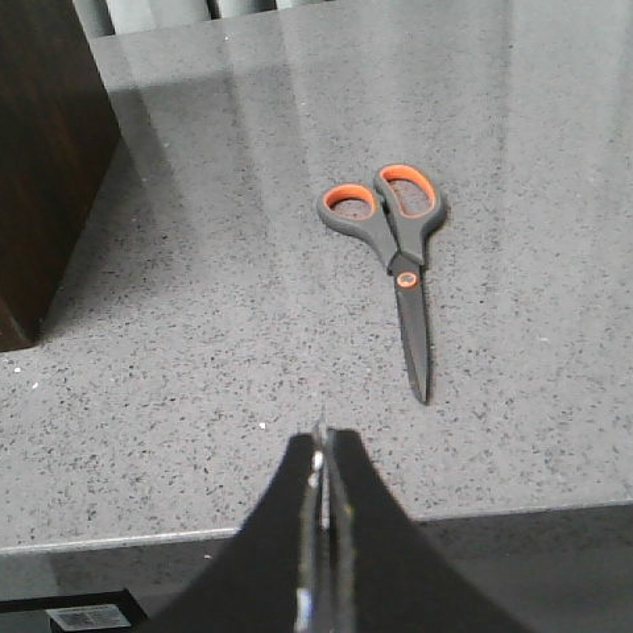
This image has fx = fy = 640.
**Please say distance from gripper finger tip until the scissors at (396, 231). Answer in cm.**
28.7

